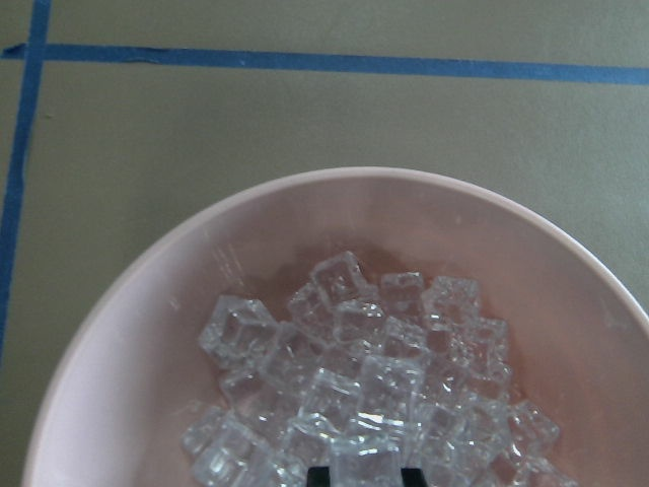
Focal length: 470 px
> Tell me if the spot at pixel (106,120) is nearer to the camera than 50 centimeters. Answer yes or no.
Yes
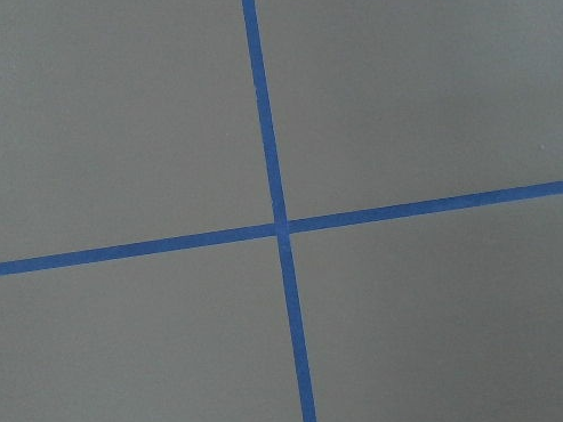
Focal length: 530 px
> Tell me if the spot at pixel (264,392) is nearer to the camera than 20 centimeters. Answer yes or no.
No
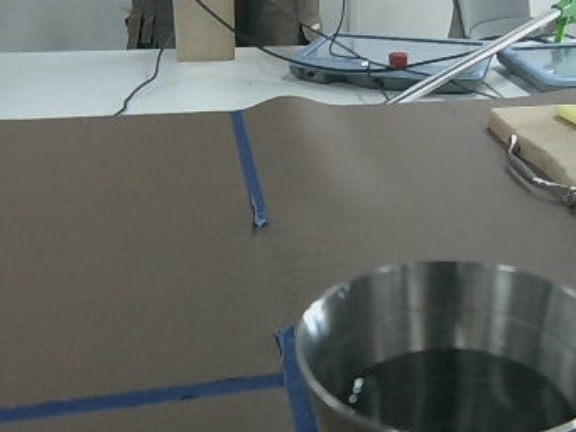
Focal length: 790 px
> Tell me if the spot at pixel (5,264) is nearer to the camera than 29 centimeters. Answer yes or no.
No
